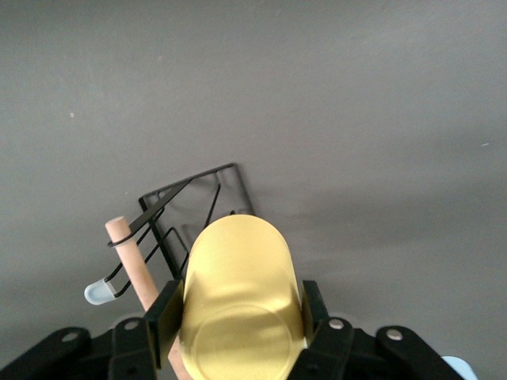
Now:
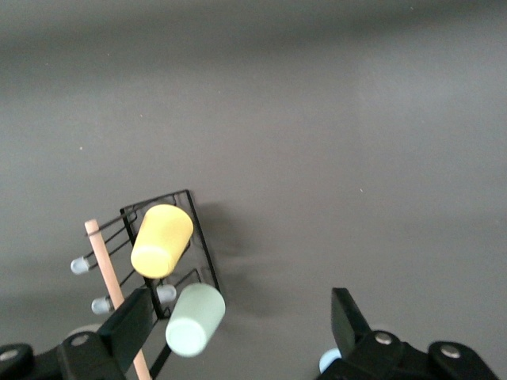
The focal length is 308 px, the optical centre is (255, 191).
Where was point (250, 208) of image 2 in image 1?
[326, 182]
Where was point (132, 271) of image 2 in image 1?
[161, 281]
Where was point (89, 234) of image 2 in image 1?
[116, 243]
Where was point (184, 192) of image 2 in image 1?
[231, 167]
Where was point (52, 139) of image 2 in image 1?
[27, 105]
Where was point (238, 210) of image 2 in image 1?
[309, 186]
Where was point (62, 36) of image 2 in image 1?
out of view
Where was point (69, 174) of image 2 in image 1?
[58, 155]
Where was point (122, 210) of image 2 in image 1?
[141, 199]
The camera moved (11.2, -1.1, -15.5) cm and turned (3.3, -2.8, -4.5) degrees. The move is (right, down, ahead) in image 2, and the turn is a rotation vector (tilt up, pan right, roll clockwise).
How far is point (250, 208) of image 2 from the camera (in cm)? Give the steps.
Match in image 1: (326, 182)
Lens distortion: small
Without the rotation = (326, 182) rotated by (-3.3, 2.8, 4.5) degrees = (342, 206)
Parallax in x = 342 - 250 = 92 px
Pixels from centre = 342 - 255 = 87 px
Depth = (focal length * move right - pixels from centre * move ahead) / parallax = (308 * 11.2 - 87 * (-15.5)) / 92 = (3449.6 - (-1348.5)) / 92 = 4798.1 / 92 = 52.2 cm
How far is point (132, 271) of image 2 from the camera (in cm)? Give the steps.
Match in image 1: (161, 281)
Lens distortion: small
Without the rotation = (161, 281) rotated by (-3.3, 2.8, 4.5) degrees = (168, 292)
Parallax in x = 168 - 132 = 36 px
Pixels from centre = 168 - 255 = -87 px
Depth = (focal length * move right - pixels from centre * move ahead) / parallax = (308 * 11.2 - (-87) * (-15.5)) / 36 = (3449.6 - 1348.5) / 36 = 2101.1 / 36 = 58.4 cm
